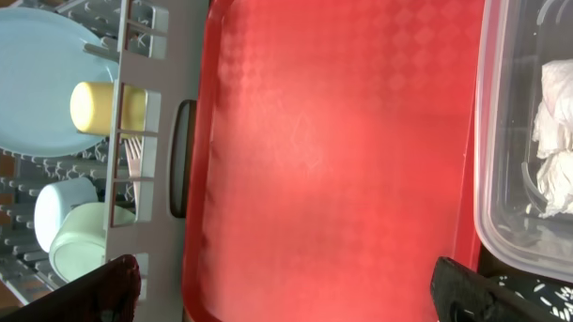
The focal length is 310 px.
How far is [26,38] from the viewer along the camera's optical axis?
0.373 metres

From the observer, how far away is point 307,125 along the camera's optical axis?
0.965ft

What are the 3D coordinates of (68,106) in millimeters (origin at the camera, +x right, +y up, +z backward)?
(-289, 72, -398)

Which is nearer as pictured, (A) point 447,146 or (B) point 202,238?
(A) point 447,146

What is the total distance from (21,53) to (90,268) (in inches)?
10.88

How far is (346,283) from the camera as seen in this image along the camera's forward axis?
0.267 meters

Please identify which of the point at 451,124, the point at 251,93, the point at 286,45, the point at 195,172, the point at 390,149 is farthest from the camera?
the point at 195,172

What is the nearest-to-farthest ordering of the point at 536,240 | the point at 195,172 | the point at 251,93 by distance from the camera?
the point at 536,240 → the point at 251,93 → the point at 195,172

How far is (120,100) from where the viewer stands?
1.023 feet

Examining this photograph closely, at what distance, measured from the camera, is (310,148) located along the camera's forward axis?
0.292 metres

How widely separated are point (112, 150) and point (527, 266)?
1.108 feet

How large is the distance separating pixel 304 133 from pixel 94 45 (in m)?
0.301

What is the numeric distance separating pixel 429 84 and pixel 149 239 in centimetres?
32.8

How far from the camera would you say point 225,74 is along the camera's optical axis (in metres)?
0.358

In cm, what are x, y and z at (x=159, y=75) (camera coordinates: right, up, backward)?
(-14.3, 9.6, -34.0)

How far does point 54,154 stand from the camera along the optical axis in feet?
1.254

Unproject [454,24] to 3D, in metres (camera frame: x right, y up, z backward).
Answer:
(0.126, 0.102, -0.226)

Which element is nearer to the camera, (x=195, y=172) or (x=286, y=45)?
(x=286, y=45)

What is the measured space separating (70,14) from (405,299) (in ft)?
1.854

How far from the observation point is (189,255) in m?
0.372

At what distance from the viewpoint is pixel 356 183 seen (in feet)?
0.870

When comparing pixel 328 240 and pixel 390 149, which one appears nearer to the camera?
pixel 390 149

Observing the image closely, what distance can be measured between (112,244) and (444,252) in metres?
0.316
